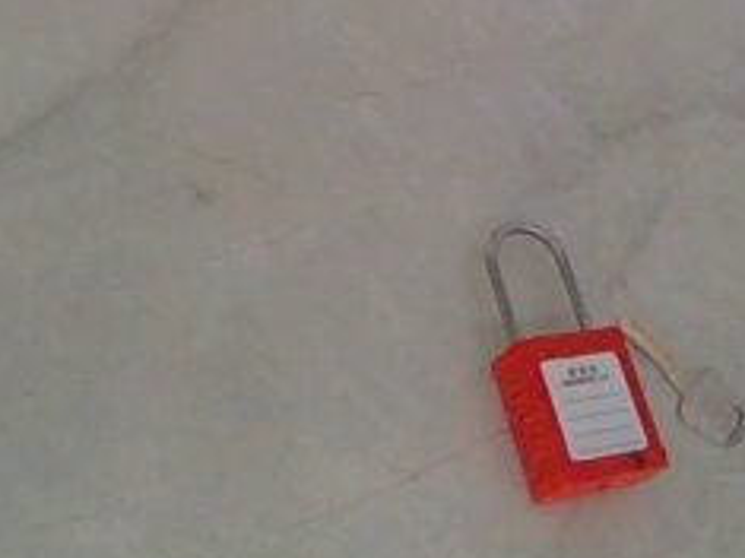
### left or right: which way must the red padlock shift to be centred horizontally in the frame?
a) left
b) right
a) left

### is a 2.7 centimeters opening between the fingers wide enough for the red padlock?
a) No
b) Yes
a) No

